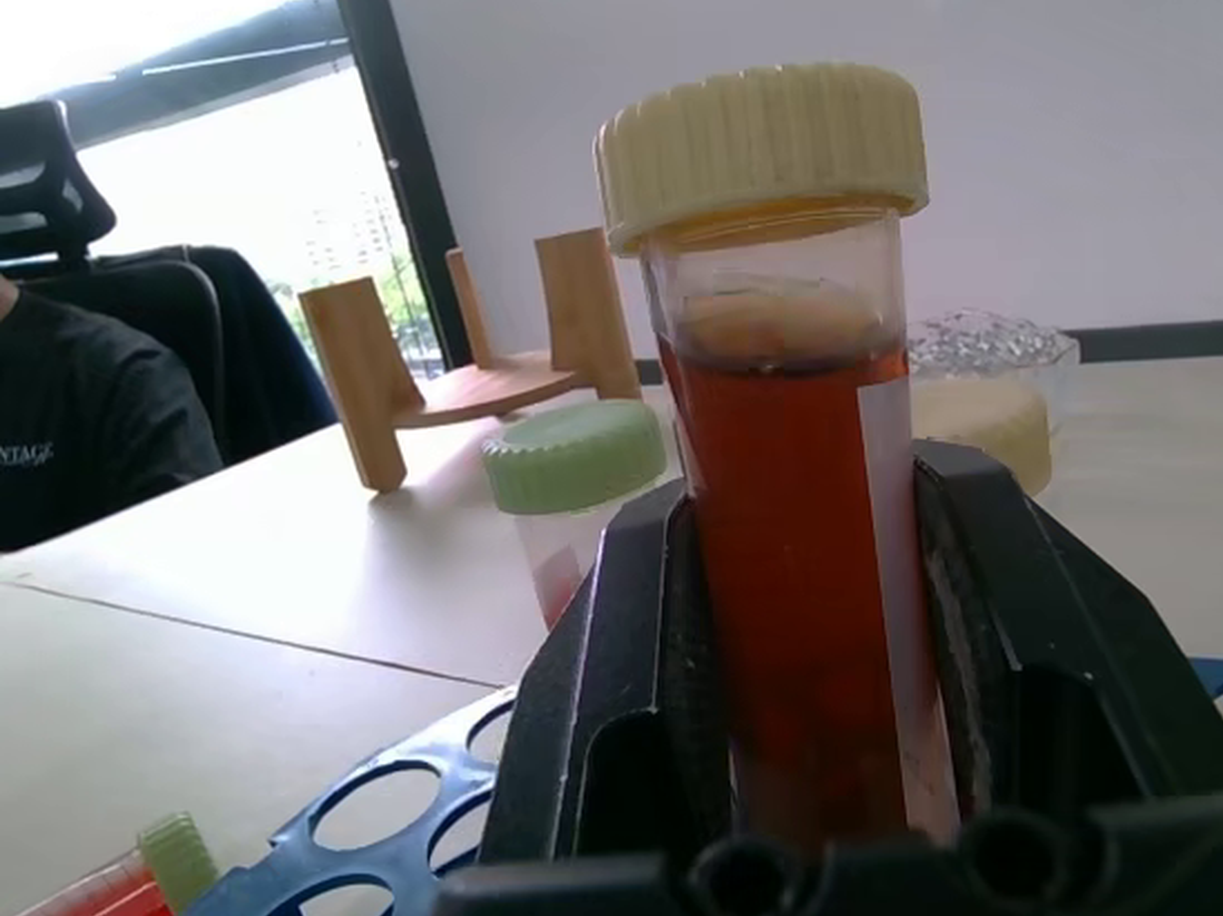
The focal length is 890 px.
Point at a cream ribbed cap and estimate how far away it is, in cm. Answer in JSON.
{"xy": [760, 134], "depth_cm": 7.1}
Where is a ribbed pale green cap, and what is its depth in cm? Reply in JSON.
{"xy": [571, 458], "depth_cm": 15.6}
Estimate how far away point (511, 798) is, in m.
0.064
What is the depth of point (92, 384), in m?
0.991
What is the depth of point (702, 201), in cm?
7.3
